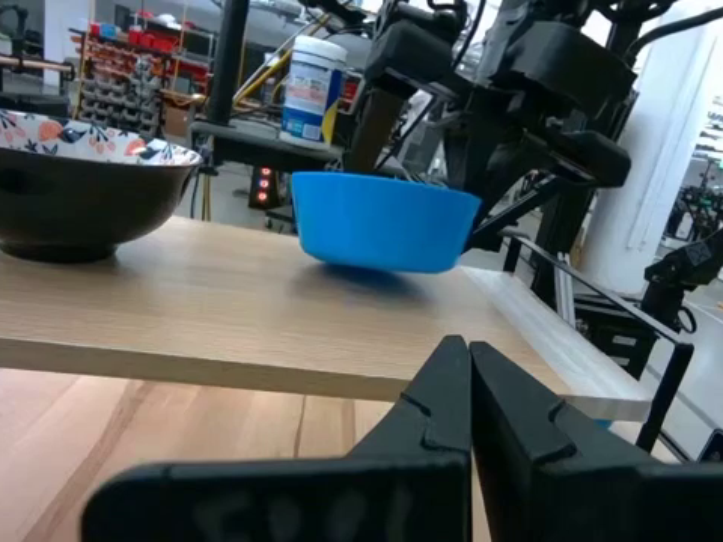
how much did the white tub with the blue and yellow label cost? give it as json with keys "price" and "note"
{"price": null, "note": "can't tell the price from the photo"}
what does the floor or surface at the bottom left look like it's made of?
it looks like it's made of wood.
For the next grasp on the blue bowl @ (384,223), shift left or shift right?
left
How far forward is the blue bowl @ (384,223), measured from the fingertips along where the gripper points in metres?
0.158
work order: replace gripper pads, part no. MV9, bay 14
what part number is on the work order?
the part number is MV9.
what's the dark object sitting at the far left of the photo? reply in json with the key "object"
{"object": "bowl"}
